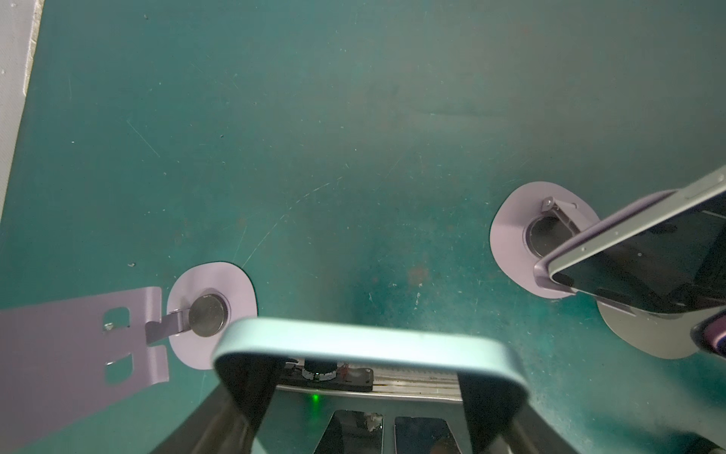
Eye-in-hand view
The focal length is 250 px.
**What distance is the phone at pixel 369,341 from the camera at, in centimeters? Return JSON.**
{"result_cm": 5.1}

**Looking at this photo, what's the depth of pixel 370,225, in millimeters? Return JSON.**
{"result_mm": 219}

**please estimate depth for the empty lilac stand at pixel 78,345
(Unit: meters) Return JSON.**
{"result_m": 0.138}

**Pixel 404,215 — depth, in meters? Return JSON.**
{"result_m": 0.218}

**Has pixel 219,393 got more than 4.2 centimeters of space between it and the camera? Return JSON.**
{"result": true}

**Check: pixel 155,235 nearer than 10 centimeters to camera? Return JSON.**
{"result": false}

